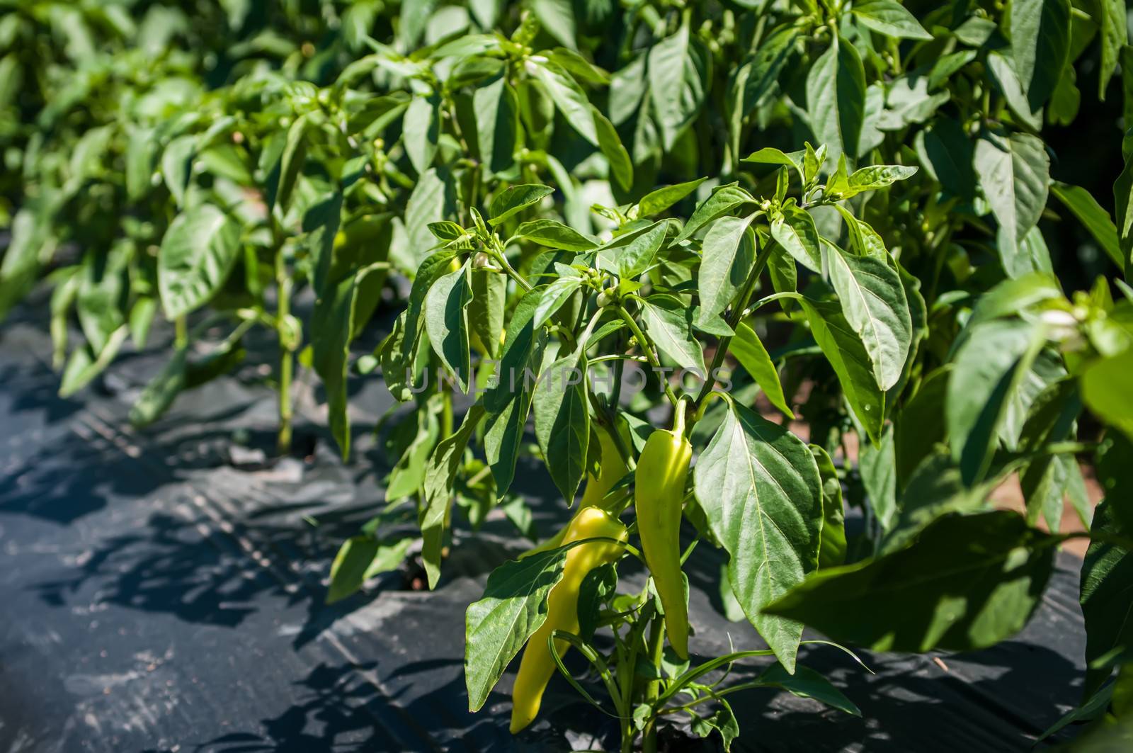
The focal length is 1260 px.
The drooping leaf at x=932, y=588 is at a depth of 57.7 cm.
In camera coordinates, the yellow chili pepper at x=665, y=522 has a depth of 68.3 cm.
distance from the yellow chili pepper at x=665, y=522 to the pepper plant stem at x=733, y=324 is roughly 12.1 cm
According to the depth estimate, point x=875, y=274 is 67.1 cm from the camera.
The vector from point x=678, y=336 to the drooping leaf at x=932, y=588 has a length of 18.8 cm.
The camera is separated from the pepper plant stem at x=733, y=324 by 71.7 cm.
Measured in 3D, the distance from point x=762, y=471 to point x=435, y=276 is 22.2 cm.
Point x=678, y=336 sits 67.7 cm from the camera.
